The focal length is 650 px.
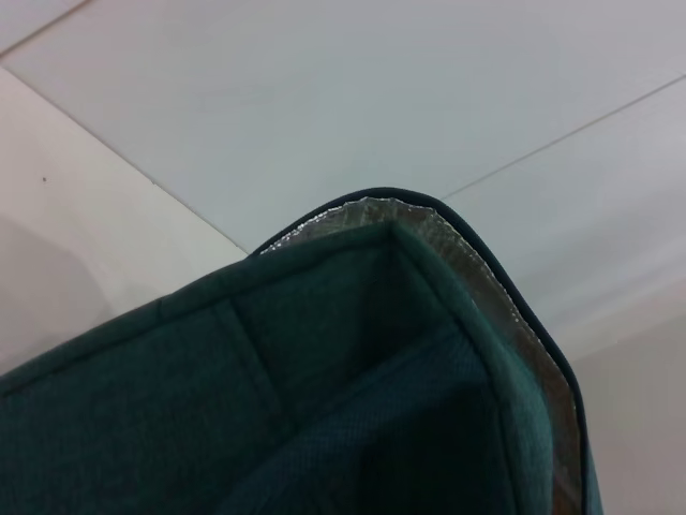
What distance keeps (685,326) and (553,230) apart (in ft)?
2.871

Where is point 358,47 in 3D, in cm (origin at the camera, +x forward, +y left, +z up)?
(42.4, -1.5, 13.8)

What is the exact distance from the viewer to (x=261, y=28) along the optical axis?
386mm

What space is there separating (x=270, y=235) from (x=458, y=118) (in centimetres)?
19.3

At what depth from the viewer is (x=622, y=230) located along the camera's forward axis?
0.854m

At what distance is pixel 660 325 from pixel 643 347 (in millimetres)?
60

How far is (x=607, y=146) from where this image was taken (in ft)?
2.112

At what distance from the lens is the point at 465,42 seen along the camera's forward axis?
1.479ft

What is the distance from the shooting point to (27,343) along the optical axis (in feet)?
0.914

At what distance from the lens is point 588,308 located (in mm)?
1132

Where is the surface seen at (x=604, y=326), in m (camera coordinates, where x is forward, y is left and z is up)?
(1.285, -0.523, -0.129)

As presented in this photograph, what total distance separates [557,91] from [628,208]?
324mm

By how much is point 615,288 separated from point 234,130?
2.716 feet

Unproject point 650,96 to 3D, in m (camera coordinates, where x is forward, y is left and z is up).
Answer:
(0.590, -0.281, 0.147)

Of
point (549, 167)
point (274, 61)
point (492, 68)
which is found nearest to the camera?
point (274, 61)

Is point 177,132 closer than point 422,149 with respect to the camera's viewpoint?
Yes

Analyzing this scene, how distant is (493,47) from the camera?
1.523 feet

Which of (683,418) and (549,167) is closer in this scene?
(549,167)

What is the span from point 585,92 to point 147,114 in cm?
35.7

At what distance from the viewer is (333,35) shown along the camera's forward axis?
0.408m

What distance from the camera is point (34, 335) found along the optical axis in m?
0.286

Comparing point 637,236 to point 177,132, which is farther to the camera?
point 637,236

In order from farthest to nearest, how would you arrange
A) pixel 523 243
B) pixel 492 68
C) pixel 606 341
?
pixel 606 341 → pixel 523 243 → pixel 492 68
